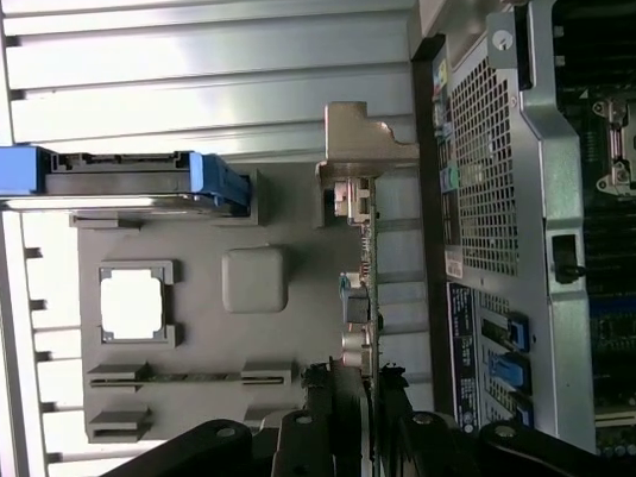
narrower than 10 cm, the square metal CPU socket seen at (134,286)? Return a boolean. true
